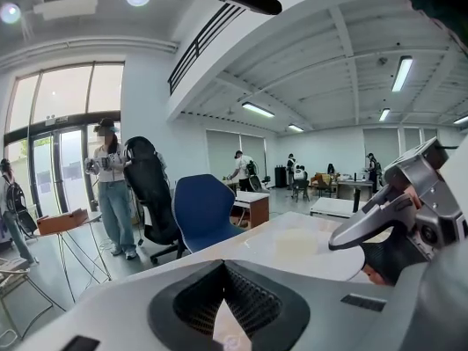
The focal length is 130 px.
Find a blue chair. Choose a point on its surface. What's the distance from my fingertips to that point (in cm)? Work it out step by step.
Where the fingertips would meet: at (230, 256), depth ≈ 11.0 cm
Blue chair: at (203, 208), depth ≈ 85.4 cm
Ahead = object depth − fingertip depth = 85.4 − 11.0 = 74.4 cm
Right of the fingertips ≈ -12.3 cm
Down from the fingertips ≈ 3.1 cm
Distance = √(ahead² + right² + down²) = √(74.4² + (-12.3)² + 3.1²) = 75.5 cm
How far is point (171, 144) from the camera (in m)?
3.263
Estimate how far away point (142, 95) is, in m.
2.626
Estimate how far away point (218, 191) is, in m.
0.924
